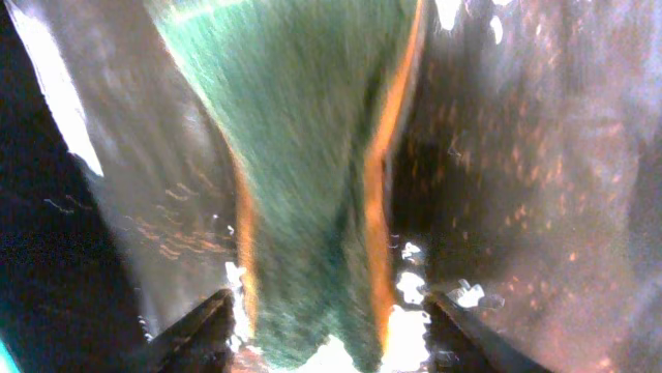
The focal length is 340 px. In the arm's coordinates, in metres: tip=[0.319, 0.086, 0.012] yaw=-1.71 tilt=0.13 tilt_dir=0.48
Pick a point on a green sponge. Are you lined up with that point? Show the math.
Green sponge: at (309, 207)
Going straight down, the gripper lands at: (331, 278)
Offset right in the picture ≈ -0.006 m
Offset up in the picture ≈ 0.024 m
Picture right, in the arm's axes = (cos(yaw), sin(yaw)) = (cos(-1.71), sin(-1.71)) = (-0.139, -0.990)
Picture up, in the arm's axes = (-sin(yaw), cos(yaw)) = (0.990, -0.139)
Move = offset right · picture right + offset up · picture up = -0.006 · (-0.139, -0.990) + 0.024 · (0.990, -0.139) = (0.025, 0.003) m
Target = tip + move = (0.319, 0.086) + (0.025, 0.003) = (0.344, 0.089) m
Length of the move = √(0.025² + 0.003²) = 0.025 m
Lined up (within 0.02 m)? 0.025 ≥ 0.02, so no
